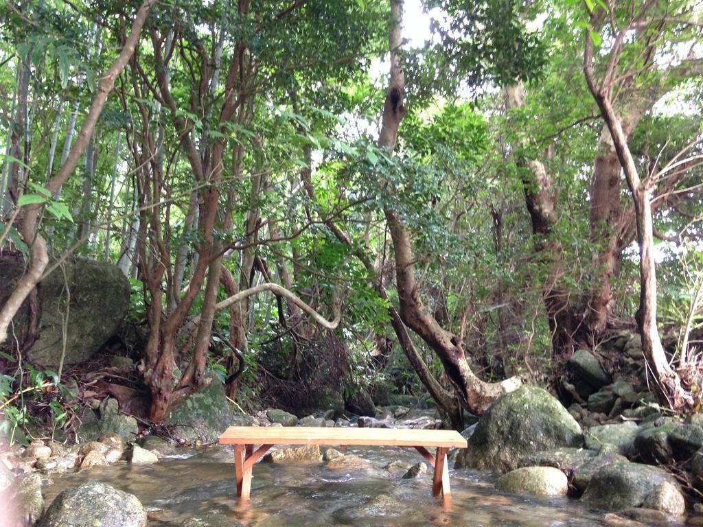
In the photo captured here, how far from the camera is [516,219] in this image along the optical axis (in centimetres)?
992

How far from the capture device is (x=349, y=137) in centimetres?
747

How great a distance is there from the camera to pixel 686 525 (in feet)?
12.8

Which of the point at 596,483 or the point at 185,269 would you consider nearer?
the point at 596,483

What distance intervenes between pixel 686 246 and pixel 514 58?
323cm

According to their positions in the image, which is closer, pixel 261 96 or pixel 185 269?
pixel 261 96

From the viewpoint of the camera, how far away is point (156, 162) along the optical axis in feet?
20.1

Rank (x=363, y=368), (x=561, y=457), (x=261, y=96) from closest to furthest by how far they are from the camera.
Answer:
(x=561, y=457) < (x=261, y=96) < (x=363, y=368)

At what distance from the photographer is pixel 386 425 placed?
32.6ft

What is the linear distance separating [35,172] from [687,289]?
27.3 ft

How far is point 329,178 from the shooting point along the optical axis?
9.08m

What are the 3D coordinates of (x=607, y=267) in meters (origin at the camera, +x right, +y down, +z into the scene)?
(3.99, 0.07, 8.62)

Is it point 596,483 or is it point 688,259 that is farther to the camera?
point 688,259

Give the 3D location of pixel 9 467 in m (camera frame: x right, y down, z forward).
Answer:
(-2.90, 1.73, 4.71)

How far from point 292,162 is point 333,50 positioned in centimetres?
155

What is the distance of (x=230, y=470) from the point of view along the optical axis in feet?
18.4

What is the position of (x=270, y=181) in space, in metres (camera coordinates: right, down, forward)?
(-1.01, -1.02, 6.88)

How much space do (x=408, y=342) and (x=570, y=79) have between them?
4.55 meters

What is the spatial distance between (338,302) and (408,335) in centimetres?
136

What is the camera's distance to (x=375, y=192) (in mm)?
5602

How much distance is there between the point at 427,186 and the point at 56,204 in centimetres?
369

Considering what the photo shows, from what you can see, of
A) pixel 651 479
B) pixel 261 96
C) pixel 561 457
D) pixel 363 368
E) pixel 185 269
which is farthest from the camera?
pixel 363 368

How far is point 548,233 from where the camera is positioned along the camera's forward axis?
9.01 m
